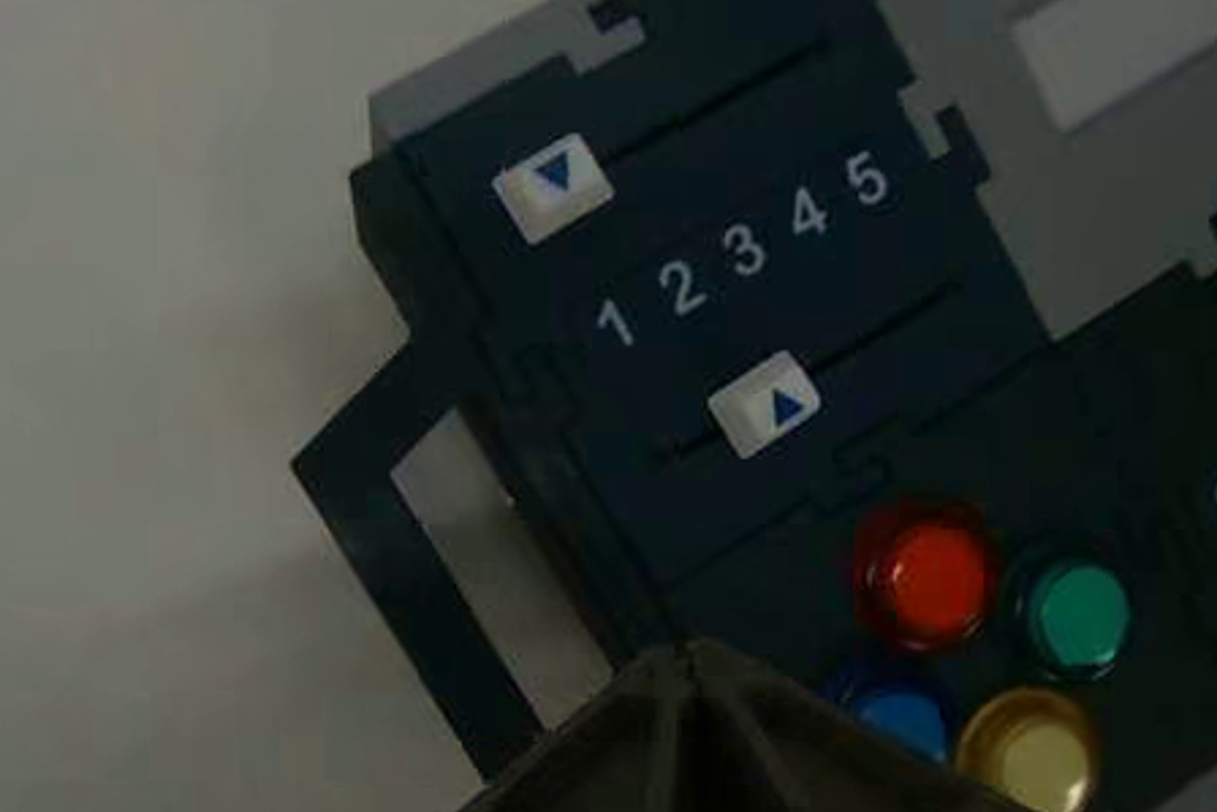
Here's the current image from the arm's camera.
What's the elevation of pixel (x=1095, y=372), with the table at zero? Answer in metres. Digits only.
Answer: 0.083
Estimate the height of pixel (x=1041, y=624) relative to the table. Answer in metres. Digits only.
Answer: 0.092
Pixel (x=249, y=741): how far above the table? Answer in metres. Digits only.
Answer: 0.000
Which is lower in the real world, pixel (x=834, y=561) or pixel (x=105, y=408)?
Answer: pixel (x=105, y=408)
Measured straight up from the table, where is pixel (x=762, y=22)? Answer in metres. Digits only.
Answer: 0.083
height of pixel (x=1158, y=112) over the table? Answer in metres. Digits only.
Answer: 0.082
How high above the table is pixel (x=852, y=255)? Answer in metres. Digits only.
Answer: 0.083
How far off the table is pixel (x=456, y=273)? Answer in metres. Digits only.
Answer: 0.084
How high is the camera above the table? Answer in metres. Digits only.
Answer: 0.310
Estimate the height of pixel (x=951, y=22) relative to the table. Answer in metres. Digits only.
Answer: 0.082
